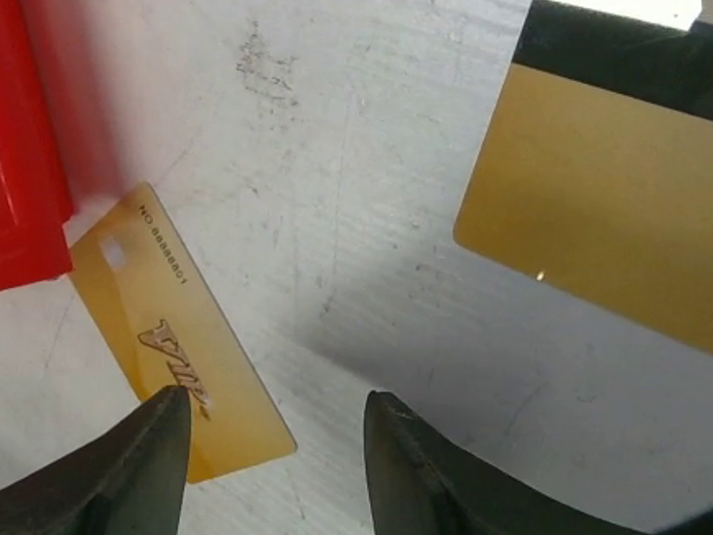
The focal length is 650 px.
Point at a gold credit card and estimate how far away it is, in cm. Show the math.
Position in the image: (139, 283)
Opposite edges: (102, 218), (243, 466)
Size in pixels = √((243 - 102)² + (466 - 218)²) = 285 px
Actual size ≈ 8.5 cm
Distance = focal length × actual size / size in pixels = 650 × 8.5 / 285 = 19.4 cm
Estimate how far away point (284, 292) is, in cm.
16.2
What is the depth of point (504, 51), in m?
0.11
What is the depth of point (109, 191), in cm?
18.5
